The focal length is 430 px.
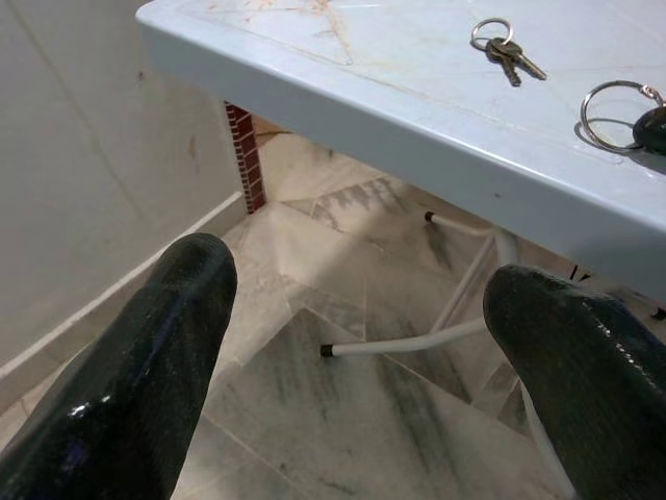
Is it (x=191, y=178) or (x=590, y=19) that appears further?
(x=191, y=178)

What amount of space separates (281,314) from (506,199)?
834 millimetres

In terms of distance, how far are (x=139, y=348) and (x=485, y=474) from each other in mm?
929

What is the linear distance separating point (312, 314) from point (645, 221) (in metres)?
0.862

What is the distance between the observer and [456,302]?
35.13 inches

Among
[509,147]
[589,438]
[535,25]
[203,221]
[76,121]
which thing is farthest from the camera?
[203,221]

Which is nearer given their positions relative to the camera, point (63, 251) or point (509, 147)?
point (509, 147)

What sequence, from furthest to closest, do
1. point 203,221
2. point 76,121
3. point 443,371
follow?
point 203,221 > point 443,371 > point 76,121

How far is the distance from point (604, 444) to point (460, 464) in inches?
34.80

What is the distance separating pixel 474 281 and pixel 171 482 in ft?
3.051

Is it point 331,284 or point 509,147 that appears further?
point 331,284

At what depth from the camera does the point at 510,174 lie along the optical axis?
0.220 meters

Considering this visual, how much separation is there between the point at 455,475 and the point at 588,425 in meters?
0.879

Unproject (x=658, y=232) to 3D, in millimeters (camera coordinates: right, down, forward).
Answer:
(149, -8, 191)

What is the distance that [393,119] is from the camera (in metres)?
0.248

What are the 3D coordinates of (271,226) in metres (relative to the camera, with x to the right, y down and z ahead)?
(-0.166, -0.064, 1.190)

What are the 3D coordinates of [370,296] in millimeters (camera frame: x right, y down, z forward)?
(98, 115, 1045)

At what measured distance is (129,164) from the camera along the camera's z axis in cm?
86.4

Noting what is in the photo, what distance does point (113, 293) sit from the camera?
0.963m

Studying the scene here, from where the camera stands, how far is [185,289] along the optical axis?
0.249 feet

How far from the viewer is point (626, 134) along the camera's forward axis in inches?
9.04

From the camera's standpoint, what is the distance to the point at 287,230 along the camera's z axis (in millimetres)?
1181

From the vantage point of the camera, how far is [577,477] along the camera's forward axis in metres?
0.073
